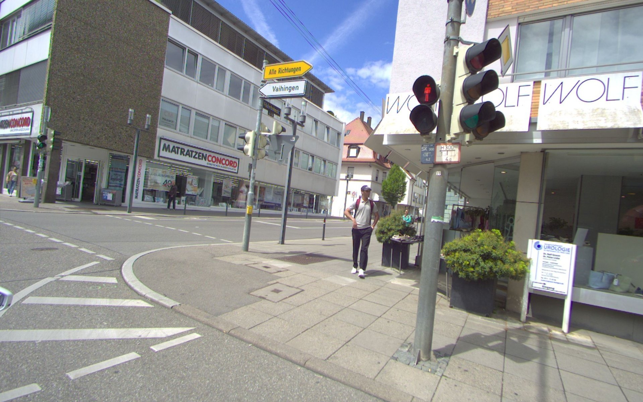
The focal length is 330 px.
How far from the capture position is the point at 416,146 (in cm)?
597

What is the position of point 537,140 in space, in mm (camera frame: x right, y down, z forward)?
(3169, -981, 4882)

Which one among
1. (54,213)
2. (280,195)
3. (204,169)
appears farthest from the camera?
(280,195)

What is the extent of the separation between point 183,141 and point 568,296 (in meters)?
20.3

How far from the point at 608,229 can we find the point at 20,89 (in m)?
24.5

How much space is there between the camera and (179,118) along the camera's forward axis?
19.9 metres

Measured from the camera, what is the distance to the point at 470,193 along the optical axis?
12.7 metres

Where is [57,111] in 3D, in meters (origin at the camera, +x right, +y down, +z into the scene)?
(-11.75, -4.20, 14.62)

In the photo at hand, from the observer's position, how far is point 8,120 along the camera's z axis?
677 inches

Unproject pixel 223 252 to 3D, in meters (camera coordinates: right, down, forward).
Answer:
(-2.30, 0.95, 7.62)

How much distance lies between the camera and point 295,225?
67.4 feet

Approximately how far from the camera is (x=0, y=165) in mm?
18598

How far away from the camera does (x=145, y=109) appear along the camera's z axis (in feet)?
58.8

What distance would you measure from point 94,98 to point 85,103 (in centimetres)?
50

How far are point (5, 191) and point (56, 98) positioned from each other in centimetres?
828

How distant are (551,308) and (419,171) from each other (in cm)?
504

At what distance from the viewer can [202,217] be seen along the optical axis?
1835 cm

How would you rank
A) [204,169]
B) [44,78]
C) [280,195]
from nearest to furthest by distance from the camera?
1. [44,78]
2. [204,169]
3. [280,195]

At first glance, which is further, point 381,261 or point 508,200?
point 508,200

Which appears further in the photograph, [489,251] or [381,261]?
[381,261]

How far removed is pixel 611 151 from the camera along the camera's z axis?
4782 millimetres

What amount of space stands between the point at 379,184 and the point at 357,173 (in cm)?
374

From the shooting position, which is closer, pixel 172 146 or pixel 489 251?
pixel 489 251
